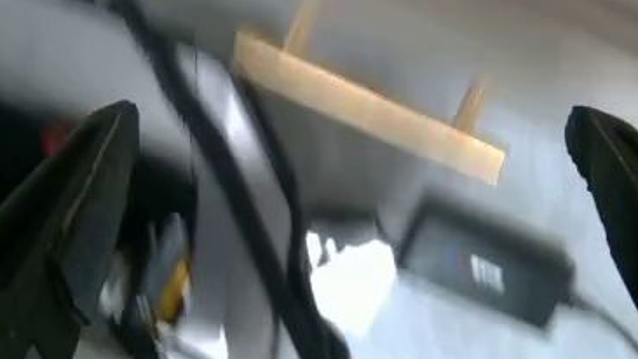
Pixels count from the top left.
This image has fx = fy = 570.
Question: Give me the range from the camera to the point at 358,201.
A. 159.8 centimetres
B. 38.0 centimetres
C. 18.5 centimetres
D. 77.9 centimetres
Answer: D.

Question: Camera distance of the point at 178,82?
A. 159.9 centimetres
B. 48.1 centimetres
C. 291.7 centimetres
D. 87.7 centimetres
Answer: B.

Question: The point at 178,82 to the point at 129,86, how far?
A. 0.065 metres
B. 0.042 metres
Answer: B.

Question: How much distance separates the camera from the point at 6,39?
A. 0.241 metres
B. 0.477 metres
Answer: B.

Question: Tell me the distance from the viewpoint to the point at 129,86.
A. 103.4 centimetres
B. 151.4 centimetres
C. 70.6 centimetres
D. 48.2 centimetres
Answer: D.

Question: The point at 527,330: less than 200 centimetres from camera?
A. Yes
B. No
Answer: A.

